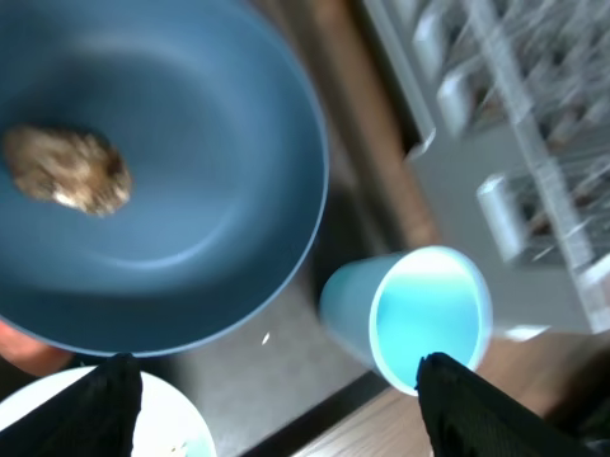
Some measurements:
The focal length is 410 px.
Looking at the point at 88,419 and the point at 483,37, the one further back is the point at 483,37.
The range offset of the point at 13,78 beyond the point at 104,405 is 133 millimetres.
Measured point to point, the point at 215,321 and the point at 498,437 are 175 millimetres apart.
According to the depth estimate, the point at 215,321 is 222 millimetres from the camera.
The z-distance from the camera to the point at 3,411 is 175 millimetres.
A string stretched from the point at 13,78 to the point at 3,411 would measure 166 millimetres.
